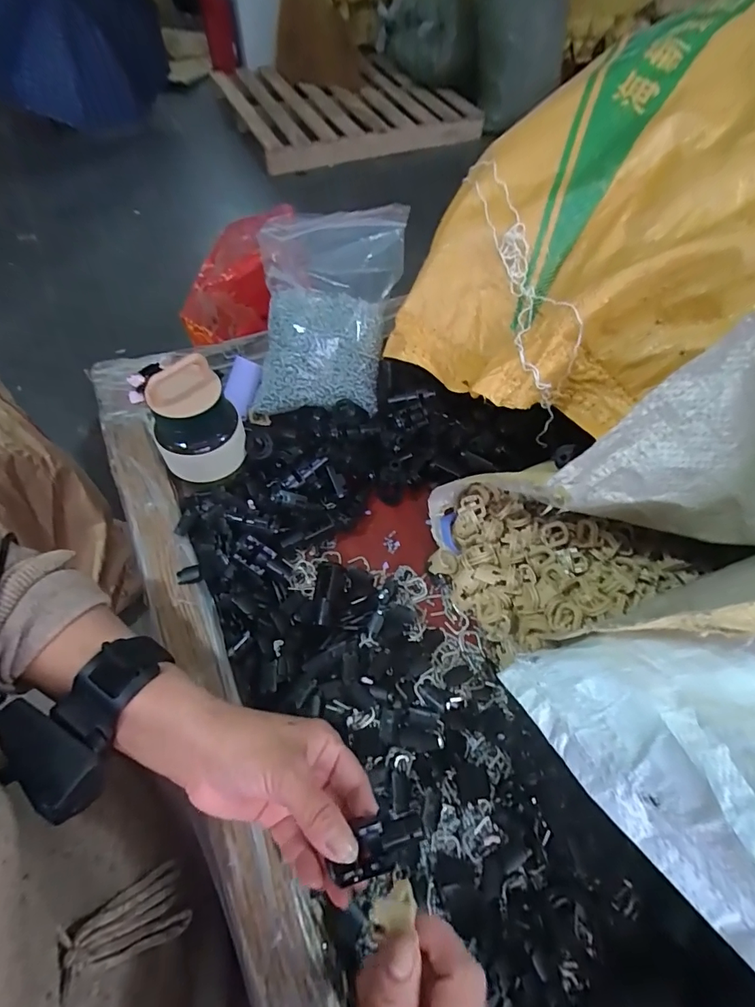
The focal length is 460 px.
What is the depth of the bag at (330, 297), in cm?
46.9
